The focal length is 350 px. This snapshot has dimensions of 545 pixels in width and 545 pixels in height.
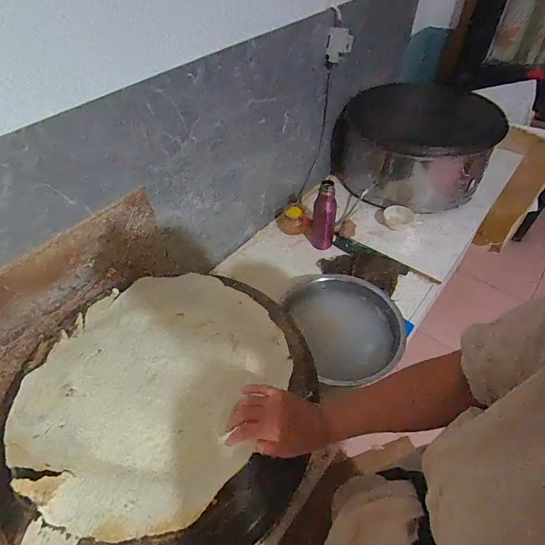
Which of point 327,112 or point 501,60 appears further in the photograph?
point 501,60

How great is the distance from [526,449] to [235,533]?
0.416m

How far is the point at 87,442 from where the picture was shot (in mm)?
560

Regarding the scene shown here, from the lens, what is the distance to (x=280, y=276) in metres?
1.156

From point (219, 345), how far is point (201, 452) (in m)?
0.189

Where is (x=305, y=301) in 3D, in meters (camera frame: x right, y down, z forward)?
(0.097, 0.083, 1.014)

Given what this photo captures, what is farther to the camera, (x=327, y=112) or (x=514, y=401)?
(x=327, y=112)

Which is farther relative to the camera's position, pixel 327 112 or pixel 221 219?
pixel 327 112

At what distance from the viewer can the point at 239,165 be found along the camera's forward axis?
3.659 ft

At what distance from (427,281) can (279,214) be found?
0.569 metres

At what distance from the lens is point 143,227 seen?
35.23 inches

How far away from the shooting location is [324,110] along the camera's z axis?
1.270 meters

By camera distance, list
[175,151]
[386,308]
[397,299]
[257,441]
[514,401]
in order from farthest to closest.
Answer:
[397,299]
[386,308]
[175,151]
[257,441]
[514,401]

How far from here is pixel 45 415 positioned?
588 mm

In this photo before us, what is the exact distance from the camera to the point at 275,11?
919 mm

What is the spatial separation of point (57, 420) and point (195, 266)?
601 millimetres

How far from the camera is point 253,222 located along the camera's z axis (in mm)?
1269

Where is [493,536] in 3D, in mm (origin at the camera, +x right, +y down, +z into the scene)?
(138, 164, 217)

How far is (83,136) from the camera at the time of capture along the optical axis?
663 mm

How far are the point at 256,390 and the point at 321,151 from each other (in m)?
1.005

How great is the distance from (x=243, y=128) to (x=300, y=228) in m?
0.405

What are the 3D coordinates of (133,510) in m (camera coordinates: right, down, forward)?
(-0.195, 0.335, 0.492)

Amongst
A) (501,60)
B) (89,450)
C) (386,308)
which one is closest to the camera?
(89,450)
